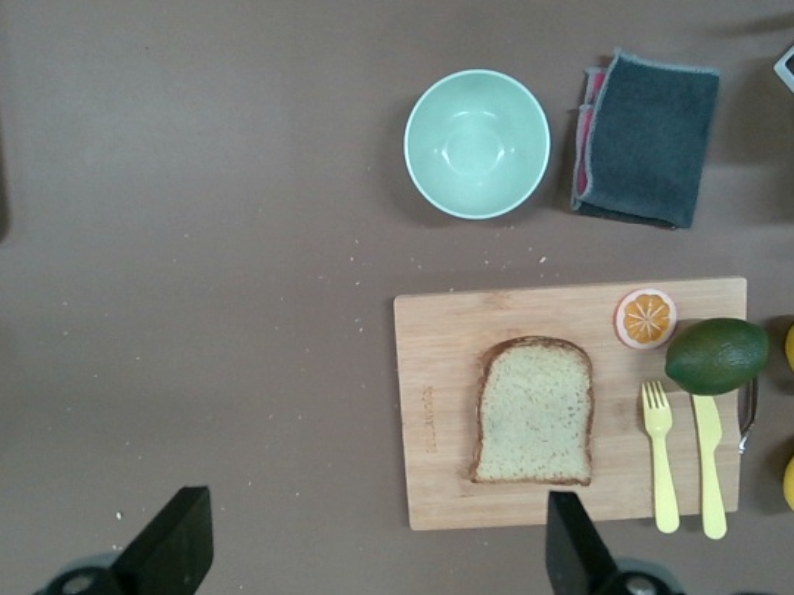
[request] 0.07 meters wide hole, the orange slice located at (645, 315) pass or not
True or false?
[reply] true
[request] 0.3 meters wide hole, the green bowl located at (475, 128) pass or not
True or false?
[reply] true
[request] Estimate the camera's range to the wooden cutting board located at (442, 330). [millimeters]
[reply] 536 millimeters
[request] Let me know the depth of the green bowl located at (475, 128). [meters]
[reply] 0.499 meters
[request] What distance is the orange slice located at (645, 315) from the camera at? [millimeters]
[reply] 526 millimeters
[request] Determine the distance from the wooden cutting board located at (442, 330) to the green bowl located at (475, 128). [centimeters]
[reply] 18.5 centimeters
